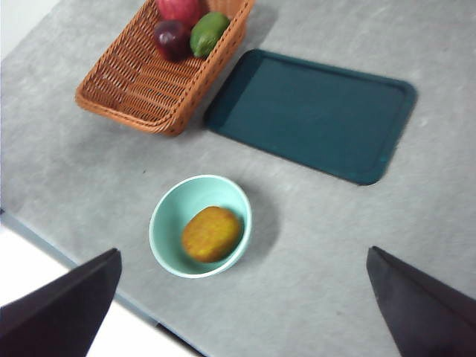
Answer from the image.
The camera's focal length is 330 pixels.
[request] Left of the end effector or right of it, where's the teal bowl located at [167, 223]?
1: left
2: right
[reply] 1
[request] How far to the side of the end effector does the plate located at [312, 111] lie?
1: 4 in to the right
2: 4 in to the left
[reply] 1
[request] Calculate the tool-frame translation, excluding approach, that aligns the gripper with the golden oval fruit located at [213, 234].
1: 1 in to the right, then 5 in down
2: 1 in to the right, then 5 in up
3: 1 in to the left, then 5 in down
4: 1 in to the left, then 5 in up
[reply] 3
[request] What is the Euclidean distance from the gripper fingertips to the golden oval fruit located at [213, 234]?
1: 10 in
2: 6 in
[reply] 1
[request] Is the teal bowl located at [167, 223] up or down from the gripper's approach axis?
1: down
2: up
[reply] 1
